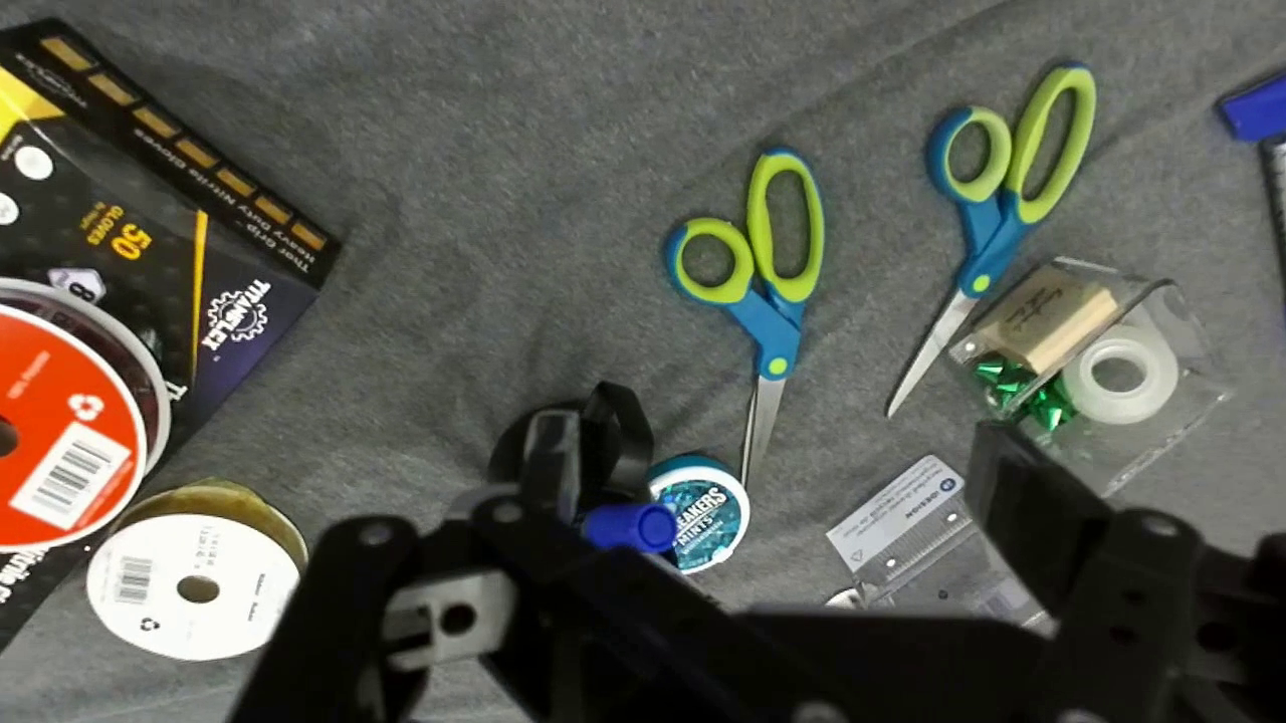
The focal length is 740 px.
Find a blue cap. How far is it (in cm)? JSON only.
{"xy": [1252, 108], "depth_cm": 40.3}
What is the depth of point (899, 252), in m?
0.408
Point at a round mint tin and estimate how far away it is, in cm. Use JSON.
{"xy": [694, 485], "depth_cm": 42.4}
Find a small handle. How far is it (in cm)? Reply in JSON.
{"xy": [779, 162], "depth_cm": 36.1}
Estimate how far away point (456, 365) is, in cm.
38.2
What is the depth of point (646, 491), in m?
0.332
